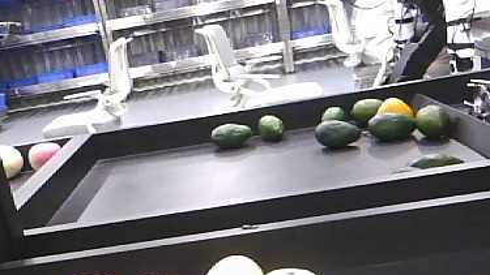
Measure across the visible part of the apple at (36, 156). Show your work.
Actual span ≈ 8.2 cm
Edges: (28, 164), (52, 142)
Span in pixels = √((52 - 28)² + (164 - 142)²) = 33 px
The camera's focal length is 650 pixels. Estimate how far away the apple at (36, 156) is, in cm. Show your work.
Distance from the camera = focal length × actual span / span in pixels = 650 × 8.2 / 33 = 161.5 cm
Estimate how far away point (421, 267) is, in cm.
79.8
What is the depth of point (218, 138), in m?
1.528
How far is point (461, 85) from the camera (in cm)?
156.7
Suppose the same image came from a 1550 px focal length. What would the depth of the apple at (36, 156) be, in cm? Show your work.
Distance from the camera = focal length × actual span / span in pixels = 1550 × 8.2 / 33 = 385.2 cm
